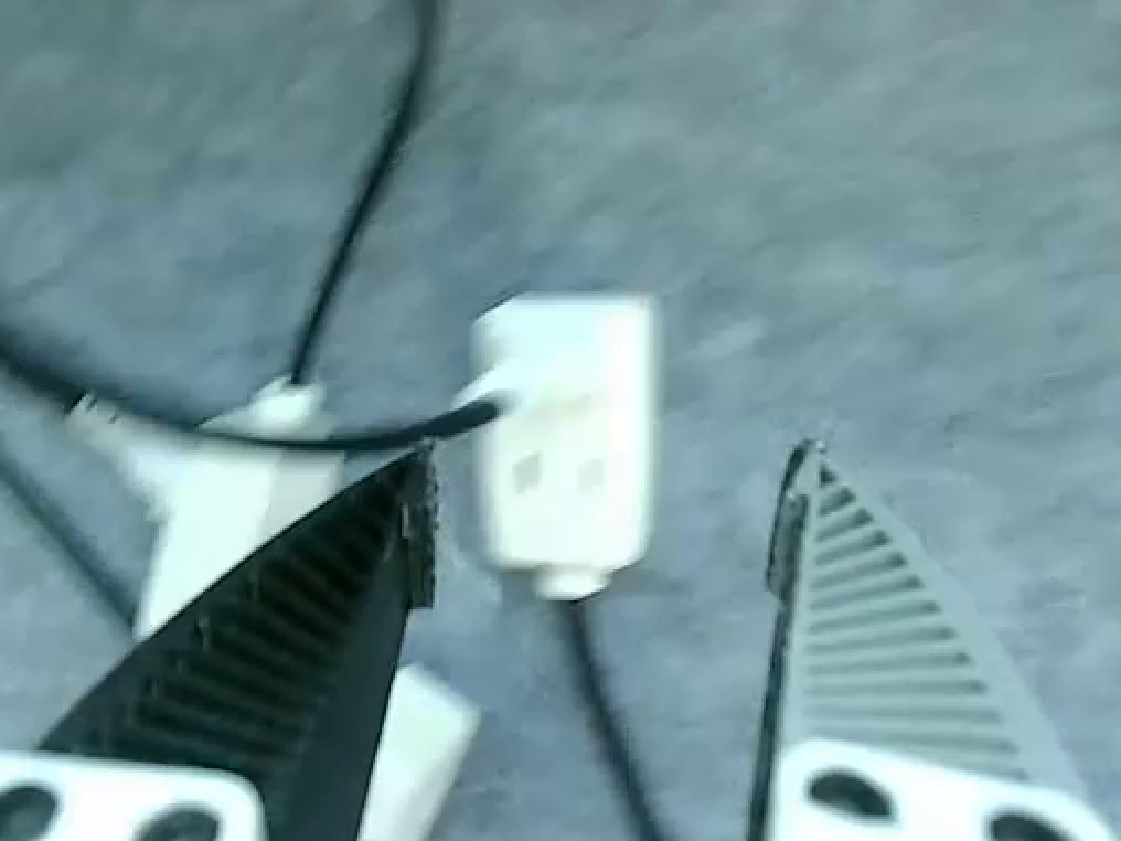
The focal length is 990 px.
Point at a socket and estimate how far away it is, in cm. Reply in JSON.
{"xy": [566, 444], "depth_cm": 19.9}
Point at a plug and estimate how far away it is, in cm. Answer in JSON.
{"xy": [208, 488], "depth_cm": 20.0}
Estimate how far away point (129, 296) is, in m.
0.245
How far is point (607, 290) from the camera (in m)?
0.210
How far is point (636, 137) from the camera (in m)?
0.207
